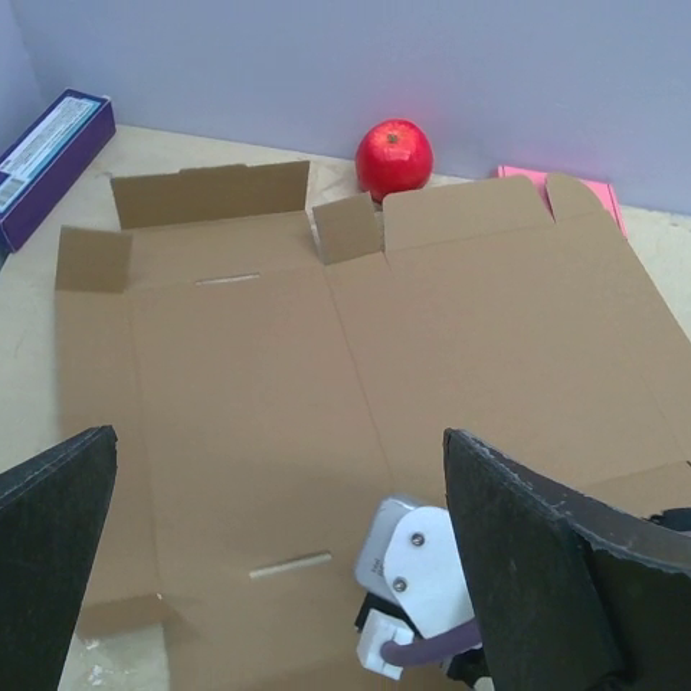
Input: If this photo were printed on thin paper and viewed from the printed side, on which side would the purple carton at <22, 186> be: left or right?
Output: left
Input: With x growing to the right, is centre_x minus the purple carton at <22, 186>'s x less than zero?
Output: no
